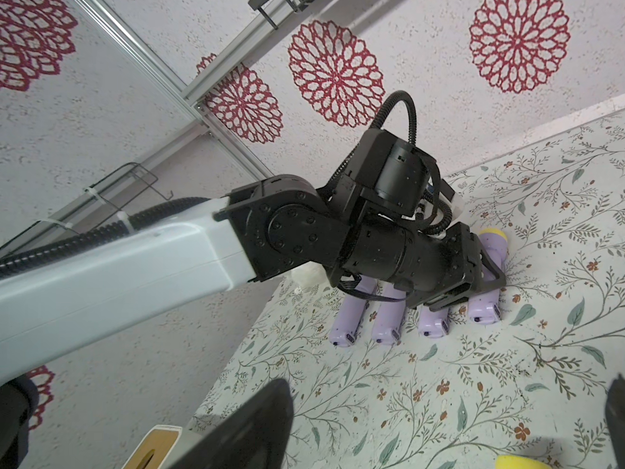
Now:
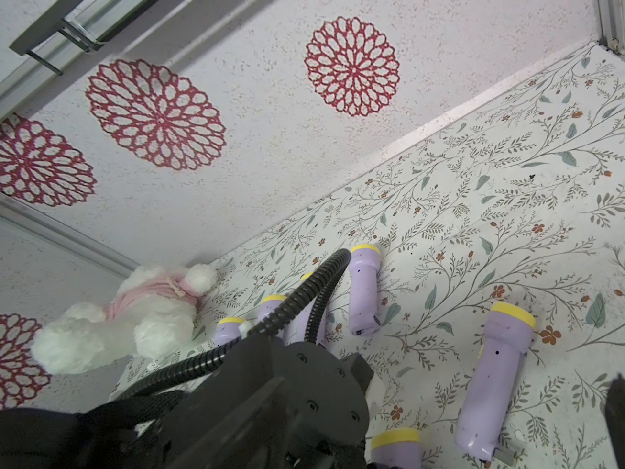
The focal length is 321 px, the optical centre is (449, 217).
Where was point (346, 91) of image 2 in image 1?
[504, 64]
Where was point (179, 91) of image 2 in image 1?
[354, 52]
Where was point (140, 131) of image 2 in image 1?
[319, 87]
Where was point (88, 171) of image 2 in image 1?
[279, 117]
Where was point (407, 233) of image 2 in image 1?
[550, 229]
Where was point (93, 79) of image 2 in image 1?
[294, 37]
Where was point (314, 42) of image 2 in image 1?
[484, 8]
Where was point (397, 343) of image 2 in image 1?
[529, 351]
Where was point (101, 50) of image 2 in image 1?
[305, 11]
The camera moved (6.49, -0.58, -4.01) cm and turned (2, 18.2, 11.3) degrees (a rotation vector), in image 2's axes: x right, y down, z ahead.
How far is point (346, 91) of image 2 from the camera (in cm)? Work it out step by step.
Match in image 1: (504, 64)
Lens distortion: small, but non-square pixels can throw off triangulation
Depth by eye ≈ 63.6 cm
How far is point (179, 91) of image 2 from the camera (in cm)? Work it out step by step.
Match in image 1: (354, 52)
Lens distortion: small, but non-square pixels can throw off triangulation
Depth by eye ≈ 58.0 cm
